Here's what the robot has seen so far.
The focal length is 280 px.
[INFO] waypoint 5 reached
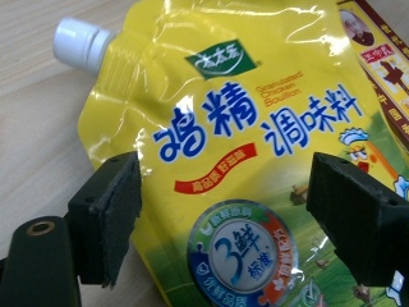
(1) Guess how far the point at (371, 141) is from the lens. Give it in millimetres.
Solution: 133 millimetres
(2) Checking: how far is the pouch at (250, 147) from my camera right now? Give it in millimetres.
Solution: 125 millimetres
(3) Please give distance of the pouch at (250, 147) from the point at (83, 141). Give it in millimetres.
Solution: 76 millimetres
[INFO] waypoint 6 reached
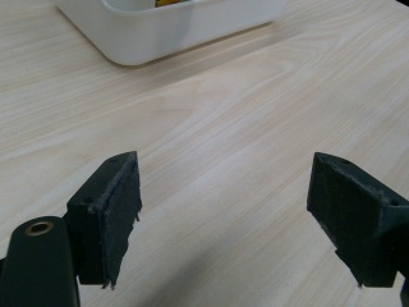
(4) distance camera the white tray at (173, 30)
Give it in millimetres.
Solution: 217 millimetres
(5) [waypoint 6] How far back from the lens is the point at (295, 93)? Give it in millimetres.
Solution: 247 millimetres
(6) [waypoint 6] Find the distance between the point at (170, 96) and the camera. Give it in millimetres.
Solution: 216 millimetres
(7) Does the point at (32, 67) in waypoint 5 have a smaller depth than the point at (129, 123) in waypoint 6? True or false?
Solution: True
